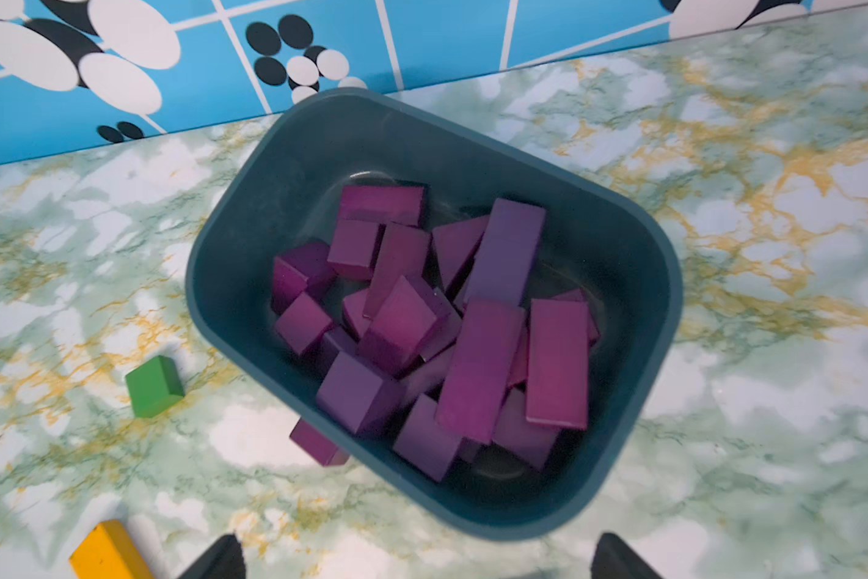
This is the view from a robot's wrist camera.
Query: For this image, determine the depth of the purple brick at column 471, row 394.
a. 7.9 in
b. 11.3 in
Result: a
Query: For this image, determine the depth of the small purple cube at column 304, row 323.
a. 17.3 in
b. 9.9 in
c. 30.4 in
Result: b
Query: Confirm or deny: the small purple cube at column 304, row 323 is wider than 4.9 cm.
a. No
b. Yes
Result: a
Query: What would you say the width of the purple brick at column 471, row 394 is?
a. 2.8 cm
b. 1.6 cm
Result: a
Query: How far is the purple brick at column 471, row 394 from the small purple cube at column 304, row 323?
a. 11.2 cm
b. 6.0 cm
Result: a
